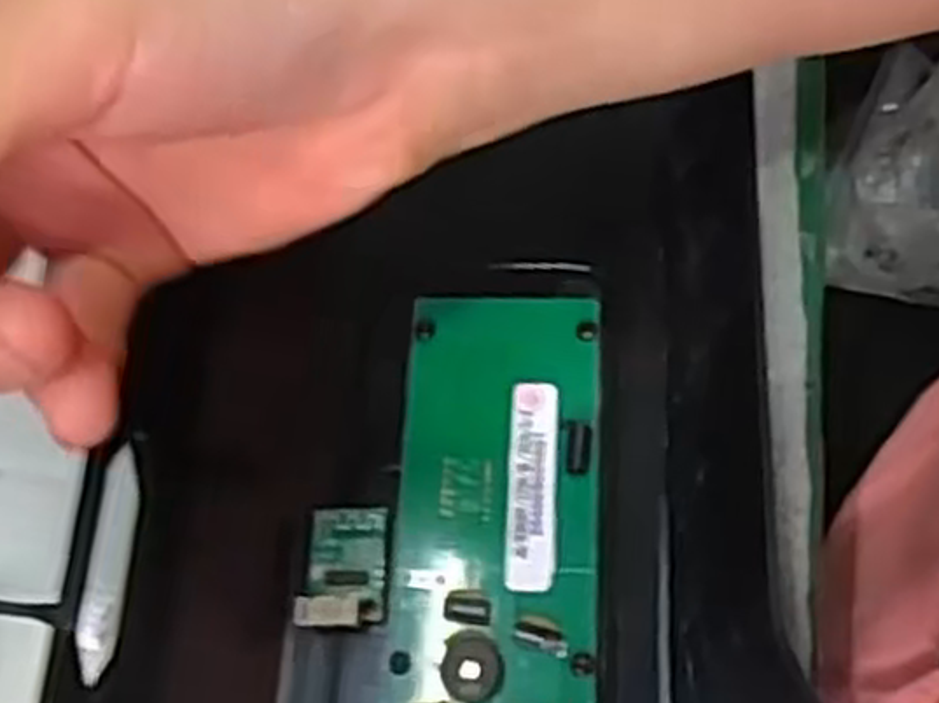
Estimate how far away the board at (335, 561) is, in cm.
28.9
